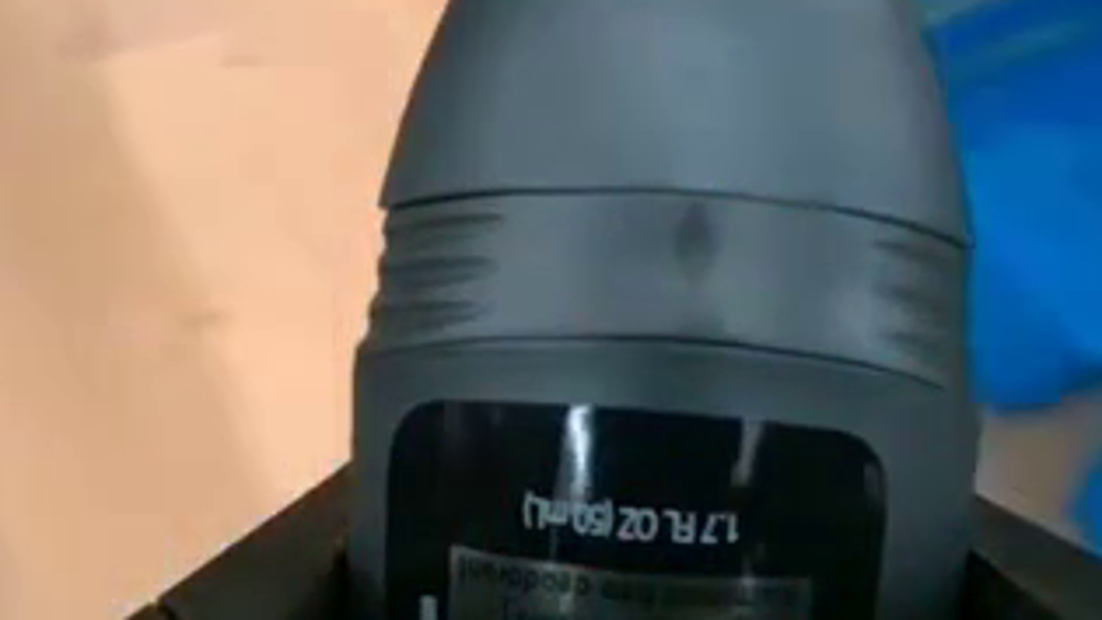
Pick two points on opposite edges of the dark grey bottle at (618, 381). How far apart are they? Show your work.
Physical size ≈ 4.3 cm
Opposite edges: (358, 381), (963, 381)
Apparent size = 963 - 358 = 605 px
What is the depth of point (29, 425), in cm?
25.5
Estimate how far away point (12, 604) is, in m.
0.234
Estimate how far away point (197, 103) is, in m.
0.308
